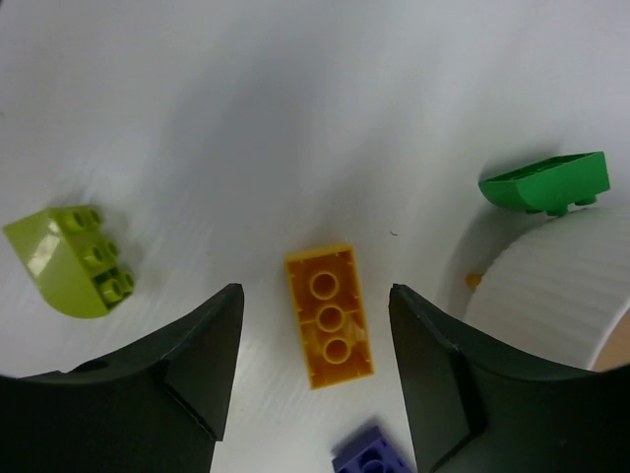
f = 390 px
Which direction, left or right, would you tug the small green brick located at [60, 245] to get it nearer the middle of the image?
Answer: right
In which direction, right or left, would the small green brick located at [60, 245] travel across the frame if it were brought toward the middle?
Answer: right
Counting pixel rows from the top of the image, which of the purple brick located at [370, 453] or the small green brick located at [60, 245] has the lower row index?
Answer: the small green brick
